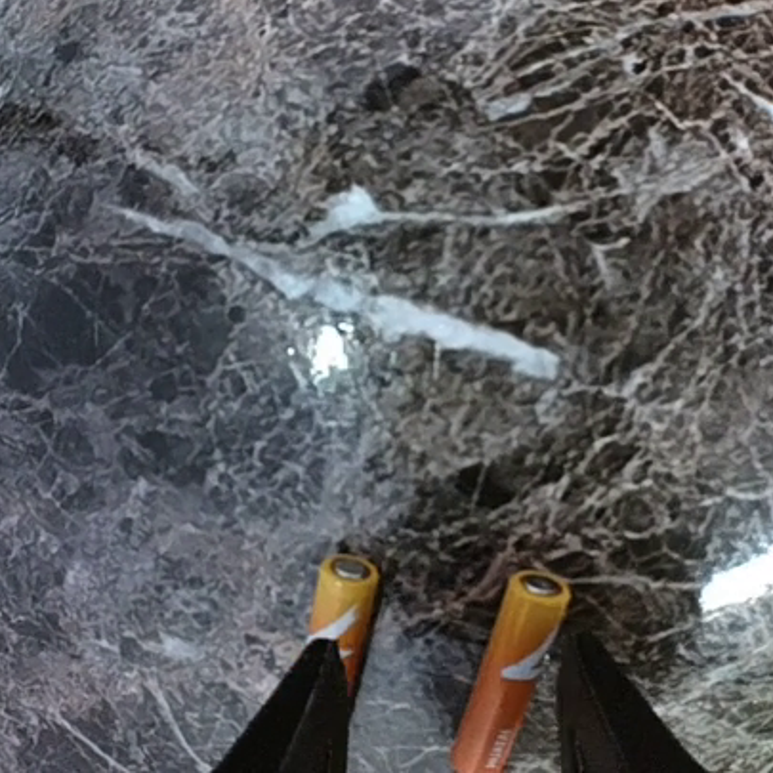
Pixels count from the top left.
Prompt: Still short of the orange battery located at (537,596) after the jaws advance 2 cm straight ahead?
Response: No.

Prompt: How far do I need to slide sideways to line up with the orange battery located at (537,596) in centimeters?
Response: 1.3 cm right.

